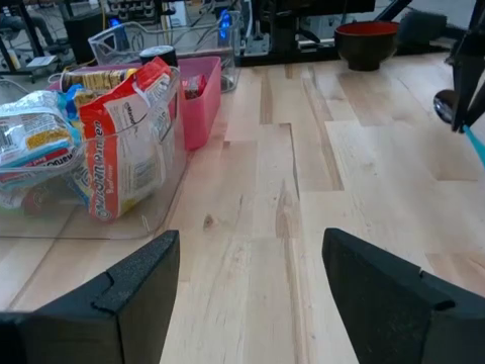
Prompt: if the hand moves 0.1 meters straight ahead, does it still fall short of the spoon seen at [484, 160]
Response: yes

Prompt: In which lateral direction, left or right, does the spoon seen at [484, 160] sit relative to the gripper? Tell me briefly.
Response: My answer: right.

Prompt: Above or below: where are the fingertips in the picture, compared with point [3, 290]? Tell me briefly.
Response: The fingertips appear above point [3, 290] in the picture.

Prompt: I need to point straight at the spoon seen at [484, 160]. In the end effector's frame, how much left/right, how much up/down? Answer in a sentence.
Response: Shift 0.235 meters to the right and 0.026 meters down.

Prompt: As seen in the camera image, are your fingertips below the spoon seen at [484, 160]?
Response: Yes.

